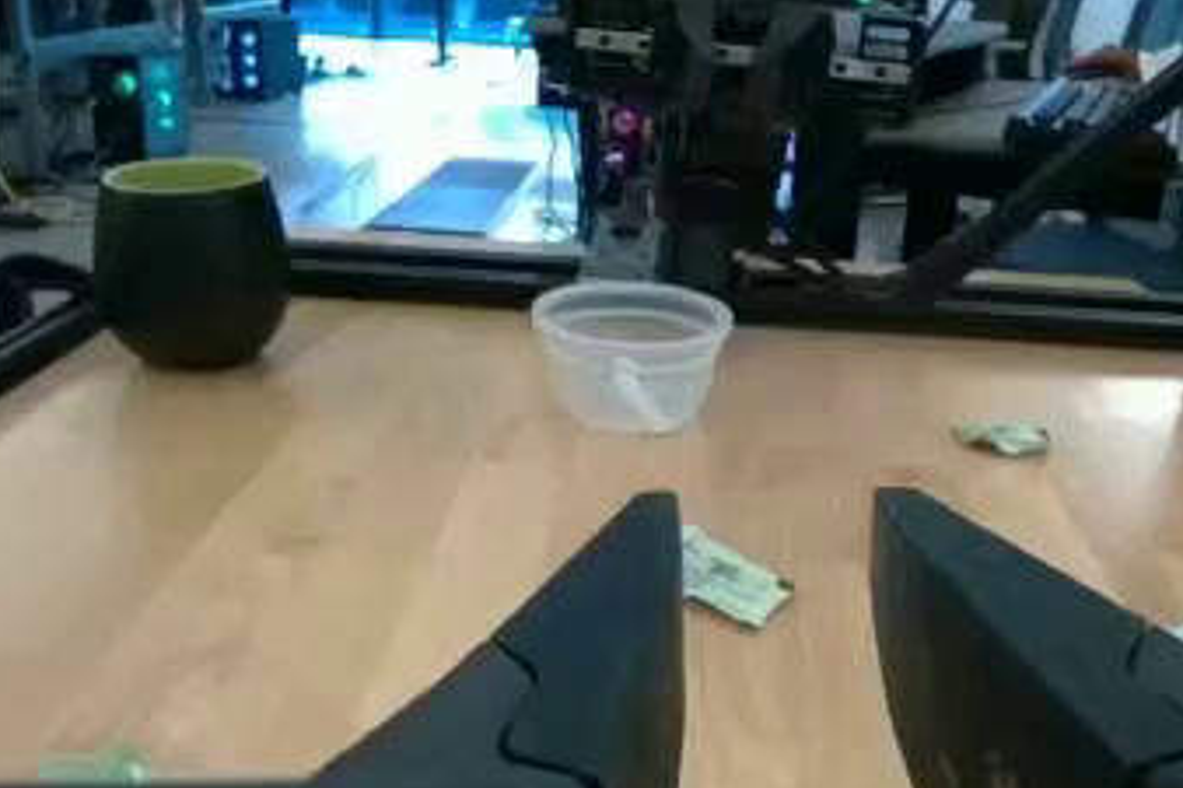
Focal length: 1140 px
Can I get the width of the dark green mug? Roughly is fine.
10 cm
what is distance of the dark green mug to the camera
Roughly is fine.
59 cm
